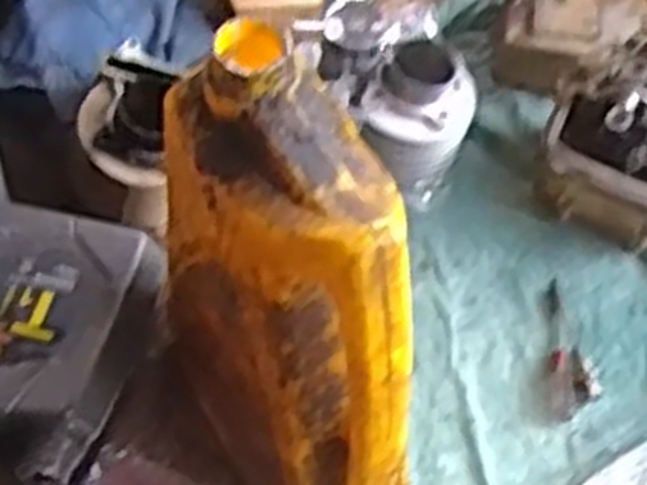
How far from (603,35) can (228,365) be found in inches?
18.44

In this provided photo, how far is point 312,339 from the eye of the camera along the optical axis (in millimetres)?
629

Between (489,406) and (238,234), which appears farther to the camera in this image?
(489,406)

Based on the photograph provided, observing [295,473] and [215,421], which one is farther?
[215,421]

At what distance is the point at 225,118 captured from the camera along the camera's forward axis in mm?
622

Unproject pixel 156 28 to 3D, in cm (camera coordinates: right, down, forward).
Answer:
(-14.3, -18.3, 97.8)

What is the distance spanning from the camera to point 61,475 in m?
0.751

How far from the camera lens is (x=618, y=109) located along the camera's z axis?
0.882m

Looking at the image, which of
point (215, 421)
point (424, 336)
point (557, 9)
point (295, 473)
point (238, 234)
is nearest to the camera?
point (238, 234)

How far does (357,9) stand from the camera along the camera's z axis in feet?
2.968

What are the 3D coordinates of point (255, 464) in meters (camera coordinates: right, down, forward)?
(-0.046, 0.151, 0.772)

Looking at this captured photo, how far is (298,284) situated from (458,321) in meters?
0.285

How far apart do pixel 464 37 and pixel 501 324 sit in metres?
0.301

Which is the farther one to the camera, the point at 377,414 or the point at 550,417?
the point at 550,417

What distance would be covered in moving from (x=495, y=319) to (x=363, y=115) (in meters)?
0.191

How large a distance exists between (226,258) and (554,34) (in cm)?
47.7

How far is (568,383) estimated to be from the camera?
0.849m

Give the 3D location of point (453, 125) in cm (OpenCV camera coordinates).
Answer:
(10.2, -9.2, 91.7)

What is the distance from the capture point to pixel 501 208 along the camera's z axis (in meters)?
0.940

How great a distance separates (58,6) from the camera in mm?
954

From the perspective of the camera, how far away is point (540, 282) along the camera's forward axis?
902 millimetres

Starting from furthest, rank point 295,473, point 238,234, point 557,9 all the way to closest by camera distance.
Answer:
point 557,9
point 295,473
point 238,234

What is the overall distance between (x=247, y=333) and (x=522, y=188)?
36.8cm
